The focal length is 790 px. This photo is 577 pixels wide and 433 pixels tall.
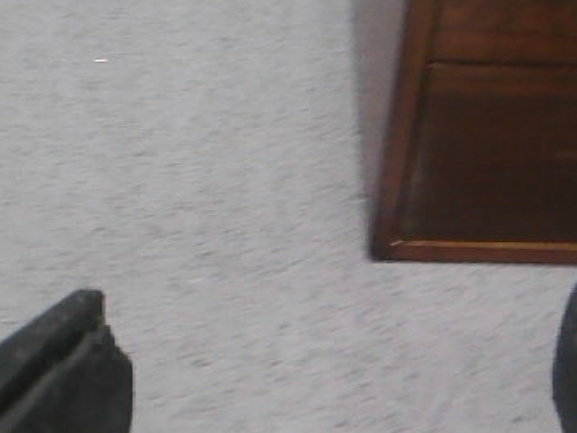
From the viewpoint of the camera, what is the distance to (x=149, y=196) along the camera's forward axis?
420mm

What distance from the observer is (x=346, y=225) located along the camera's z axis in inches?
15.99

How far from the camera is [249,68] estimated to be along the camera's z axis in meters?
0.507

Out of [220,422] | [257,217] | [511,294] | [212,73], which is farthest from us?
[212,73]

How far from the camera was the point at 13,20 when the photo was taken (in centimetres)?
54.2

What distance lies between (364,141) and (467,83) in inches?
4.42

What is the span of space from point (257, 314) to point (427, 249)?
87 millimetres

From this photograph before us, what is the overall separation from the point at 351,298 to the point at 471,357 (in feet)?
0.200

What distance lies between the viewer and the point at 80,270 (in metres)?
0.382

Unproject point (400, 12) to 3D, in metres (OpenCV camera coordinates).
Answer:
(0.044, -0.081, 0.306)

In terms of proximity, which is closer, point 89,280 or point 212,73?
point 89,280

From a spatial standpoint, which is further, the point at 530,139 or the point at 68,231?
the point at 68,231

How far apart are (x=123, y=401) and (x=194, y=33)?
45.6 centimetres

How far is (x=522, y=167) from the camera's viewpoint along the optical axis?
13.55 inches

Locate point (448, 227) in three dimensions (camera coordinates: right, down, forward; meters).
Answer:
(0.076, 0.005, 0.372)

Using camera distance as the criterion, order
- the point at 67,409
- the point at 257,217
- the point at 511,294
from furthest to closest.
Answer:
the point at 257,217 → the point at 511,294 → the point at 67,409

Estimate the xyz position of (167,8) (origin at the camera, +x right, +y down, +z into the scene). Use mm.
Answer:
(-85, -146, 560)

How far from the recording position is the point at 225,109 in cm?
47.5

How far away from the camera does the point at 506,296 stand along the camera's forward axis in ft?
1.227

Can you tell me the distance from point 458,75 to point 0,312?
8.81 inches

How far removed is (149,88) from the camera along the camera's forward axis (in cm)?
49.0

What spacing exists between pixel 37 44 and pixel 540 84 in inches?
13.39

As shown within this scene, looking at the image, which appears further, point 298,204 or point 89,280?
point 298,204
